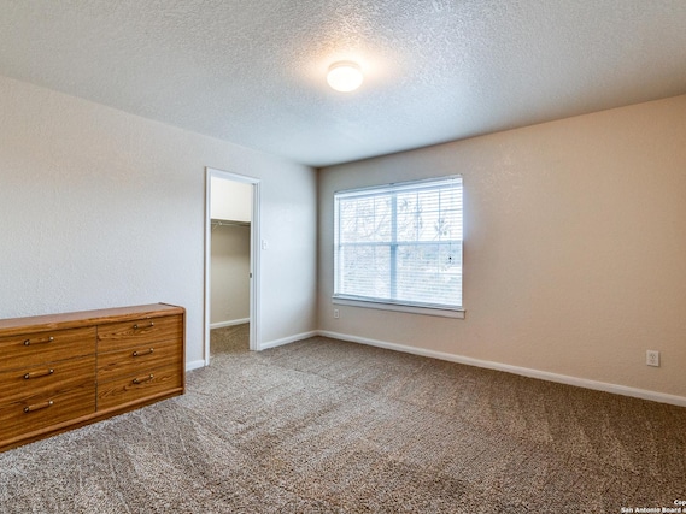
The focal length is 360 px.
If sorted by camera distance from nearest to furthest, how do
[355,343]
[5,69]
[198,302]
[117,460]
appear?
[117,460]
[5,69]
[198,302]
[355,343]

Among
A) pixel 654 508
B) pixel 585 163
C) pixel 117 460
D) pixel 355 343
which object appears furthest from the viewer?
pixel 355 343

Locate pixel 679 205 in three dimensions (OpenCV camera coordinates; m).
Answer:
(2.56, -0.39, 2.76)

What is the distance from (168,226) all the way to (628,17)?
3.64 m

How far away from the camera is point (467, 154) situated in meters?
3.79

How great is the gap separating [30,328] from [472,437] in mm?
2824

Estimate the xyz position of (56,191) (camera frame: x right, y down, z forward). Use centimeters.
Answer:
(-221, -50, 273)

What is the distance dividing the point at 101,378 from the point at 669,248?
14.1ft

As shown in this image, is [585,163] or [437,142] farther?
[437,142]

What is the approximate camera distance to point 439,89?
2675mm

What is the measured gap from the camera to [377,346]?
447 centimetres

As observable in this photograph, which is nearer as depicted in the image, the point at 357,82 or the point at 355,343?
the point at 357,82

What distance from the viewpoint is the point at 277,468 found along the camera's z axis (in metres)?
1.93

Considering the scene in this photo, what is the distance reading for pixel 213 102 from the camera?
2910 mm

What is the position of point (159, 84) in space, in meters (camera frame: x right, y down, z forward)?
(-1.34, -1.26, 2.60)

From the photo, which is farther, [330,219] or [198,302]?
[330,219]

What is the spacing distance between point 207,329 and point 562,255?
11.5 feet

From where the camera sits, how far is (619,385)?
2998 mm

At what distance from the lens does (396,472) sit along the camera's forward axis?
1.91 meters

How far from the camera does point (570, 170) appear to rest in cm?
320

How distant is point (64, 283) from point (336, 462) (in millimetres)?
2452

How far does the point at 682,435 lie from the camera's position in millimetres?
2297

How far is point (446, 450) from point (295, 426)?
971mm
